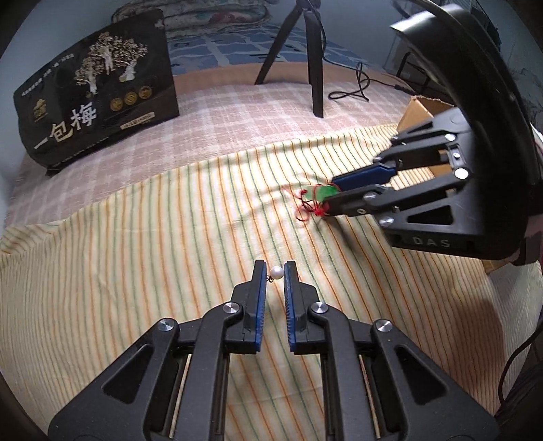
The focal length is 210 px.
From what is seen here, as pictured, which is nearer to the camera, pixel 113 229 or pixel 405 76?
pixel 113 229

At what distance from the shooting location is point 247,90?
0.274 metres

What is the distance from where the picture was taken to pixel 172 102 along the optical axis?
21.1 cm

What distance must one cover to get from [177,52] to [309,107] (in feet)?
1.703

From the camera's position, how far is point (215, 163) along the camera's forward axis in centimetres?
18.4

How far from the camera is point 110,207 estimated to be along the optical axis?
0.492 feet

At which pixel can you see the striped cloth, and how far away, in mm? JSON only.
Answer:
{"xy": [135, 271], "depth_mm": 129}

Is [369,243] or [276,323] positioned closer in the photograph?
[276,323]

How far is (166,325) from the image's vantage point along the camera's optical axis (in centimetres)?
6.5

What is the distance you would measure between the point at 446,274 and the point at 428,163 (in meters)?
0.112

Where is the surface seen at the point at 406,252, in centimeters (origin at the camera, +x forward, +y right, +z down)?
(15.6, 11.8, 2.9)

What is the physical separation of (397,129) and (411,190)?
22.5cm

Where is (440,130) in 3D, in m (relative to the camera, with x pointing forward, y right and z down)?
(0.104, 0.122, -0.064)

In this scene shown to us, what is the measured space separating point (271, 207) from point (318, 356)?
0.117 meters

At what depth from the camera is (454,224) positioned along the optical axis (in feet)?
0.226

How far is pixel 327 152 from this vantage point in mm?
205

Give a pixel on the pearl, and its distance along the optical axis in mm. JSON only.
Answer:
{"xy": [276, 272], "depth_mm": 129}

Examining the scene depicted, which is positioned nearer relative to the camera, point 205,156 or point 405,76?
point 205,156

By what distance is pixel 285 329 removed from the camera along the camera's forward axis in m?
0.124
